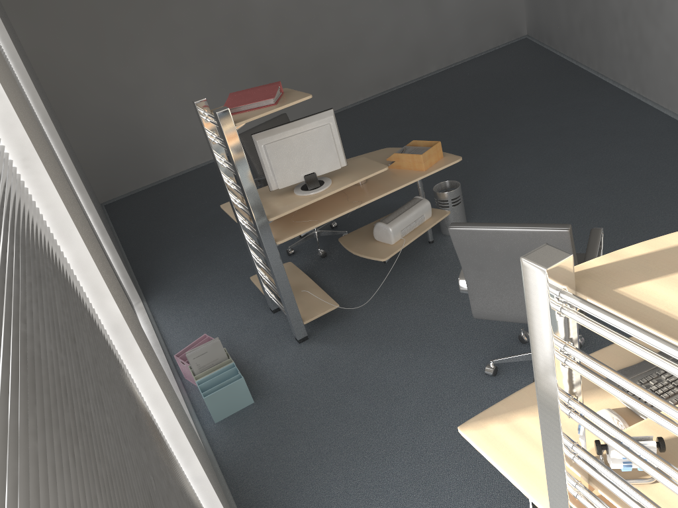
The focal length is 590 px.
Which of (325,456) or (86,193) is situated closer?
(325,456)

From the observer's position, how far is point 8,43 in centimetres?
379

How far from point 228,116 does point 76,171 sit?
1.73 meters

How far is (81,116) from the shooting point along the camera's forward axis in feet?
22.7

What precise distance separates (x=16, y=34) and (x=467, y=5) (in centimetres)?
608

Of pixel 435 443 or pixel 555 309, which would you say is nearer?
pixel 555 309

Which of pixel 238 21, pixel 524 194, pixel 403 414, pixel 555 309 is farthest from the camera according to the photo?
pixel 238 21

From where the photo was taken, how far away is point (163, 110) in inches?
288

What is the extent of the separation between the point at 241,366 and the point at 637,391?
9.66 feet

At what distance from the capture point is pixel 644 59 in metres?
5.73

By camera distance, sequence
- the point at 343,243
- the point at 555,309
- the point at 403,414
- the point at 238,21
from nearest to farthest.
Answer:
1. the point at 555,309
2. the point at 403,414
3. the point at 343,243
4. the point at 238,21

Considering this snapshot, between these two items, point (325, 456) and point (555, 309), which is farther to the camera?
point (325, 456)

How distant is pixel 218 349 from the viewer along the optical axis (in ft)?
11.6

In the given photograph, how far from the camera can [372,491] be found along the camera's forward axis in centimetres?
269

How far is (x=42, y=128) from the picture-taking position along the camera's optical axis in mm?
3804

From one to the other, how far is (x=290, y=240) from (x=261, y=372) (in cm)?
174

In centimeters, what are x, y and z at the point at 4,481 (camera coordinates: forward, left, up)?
(49, 28, -19)

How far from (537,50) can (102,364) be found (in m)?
8.58

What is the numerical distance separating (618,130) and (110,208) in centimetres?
569

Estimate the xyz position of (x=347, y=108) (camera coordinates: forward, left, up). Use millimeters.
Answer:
(8402, -128, 2080)

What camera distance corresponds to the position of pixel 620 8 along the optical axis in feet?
19.6

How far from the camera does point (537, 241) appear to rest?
2.32 metres

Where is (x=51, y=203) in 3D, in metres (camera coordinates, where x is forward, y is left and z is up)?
(1.63, 0.79, 0.14)
